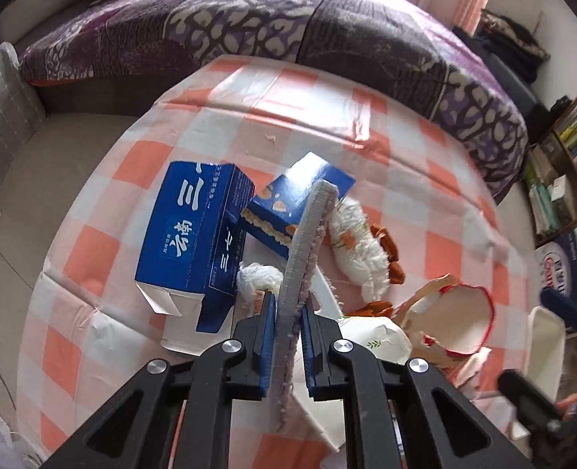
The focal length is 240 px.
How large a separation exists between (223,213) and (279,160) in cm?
9.3

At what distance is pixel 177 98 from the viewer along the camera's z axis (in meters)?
0.260

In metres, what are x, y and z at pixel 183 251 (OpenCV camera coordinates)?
(-0.072, 0.012, 0.157)

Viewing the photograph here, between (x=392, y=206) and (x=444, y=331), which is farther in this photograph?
(x=392, y=206)

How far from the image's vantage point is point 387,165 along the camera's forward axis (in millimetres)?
250

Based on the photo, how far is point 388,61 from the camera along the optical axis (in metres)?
0.311

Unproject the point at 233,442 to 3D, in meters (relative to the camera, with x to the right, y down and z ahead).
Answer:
(-0.043, 0.162, 0.135)

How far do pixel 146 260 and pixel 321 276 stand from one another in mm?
124

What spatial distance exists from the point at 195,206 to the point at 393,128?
271 millimetres

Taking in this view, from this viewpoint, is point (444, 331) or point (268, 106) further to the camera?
point (268, 106)

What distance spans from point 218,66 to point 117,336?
388 mm

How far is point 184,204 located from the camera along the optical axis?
6.68 inches

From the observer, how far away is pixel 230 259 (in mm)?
173

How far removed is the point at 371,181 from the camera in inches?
9.57

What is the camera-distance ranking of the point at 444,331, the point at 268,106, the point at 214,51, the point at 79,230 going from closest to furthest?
the point at 444,331, the point at 79,230, the point at 268,106, the point at 214,51

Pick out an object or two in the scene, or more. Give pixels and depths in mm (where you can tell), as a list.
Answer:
- fuzzy pink strip [306, 251]: 104 mm
- white bin [545, 354]

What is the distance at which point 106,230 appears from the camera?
18.5cm

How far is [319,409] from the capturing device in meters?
0.110
